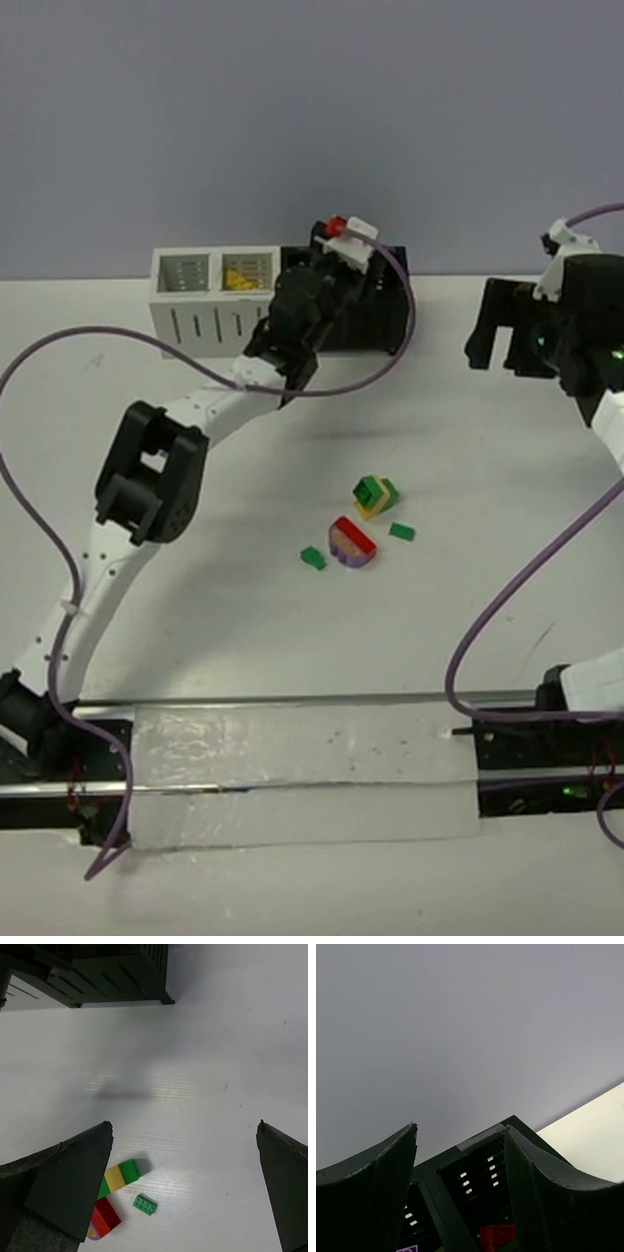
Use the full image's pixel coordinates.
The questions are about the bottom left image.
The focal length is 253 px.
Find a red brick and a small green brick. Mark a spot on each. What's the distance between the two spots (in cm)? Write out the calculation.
Red brick: at (103, 1216), depth: about 36.2 cm
Small green brick: at (144, 1204), depth: about 37.2 cm
Gap across the image: about 6.0 cm
Depth gap = 37.2 - 36.2 = 1.0 cm
Total distance = sqrt(gap across the image^2 + depth gap^2) = sqrt(6.0^2 + 1.0^2) = 6.1 cm
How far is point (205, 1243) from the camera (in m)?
0.355
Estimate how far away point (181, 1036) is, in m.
0.382
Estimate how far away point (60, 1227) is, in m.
0.093
